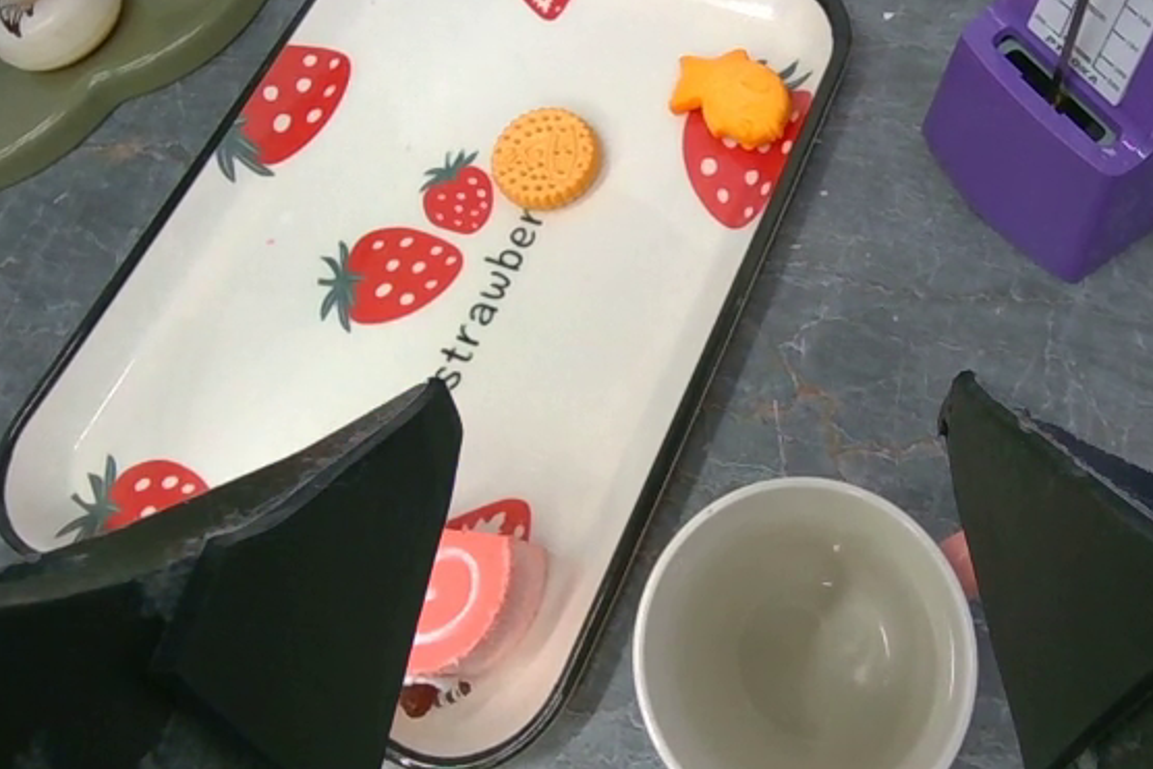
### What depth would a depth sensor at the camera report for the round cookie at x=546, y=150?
38.8 cm

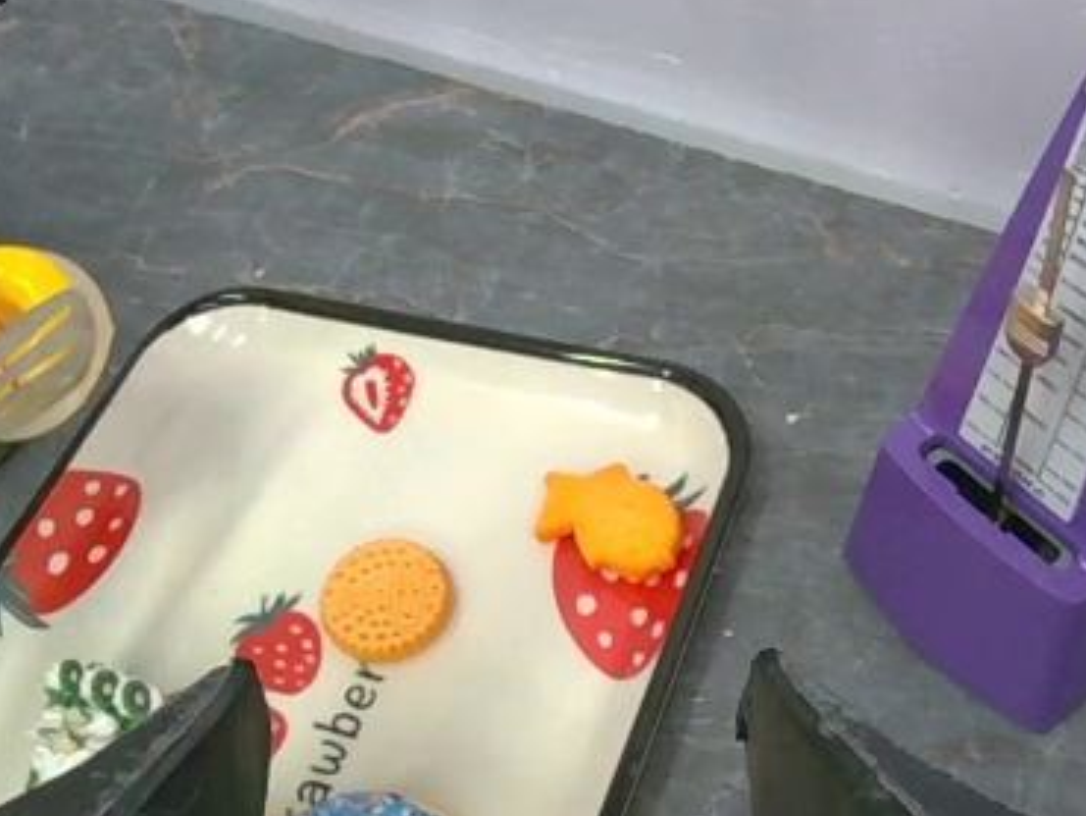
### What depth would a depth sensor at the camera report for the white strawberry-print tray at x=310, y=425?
51.8 cm

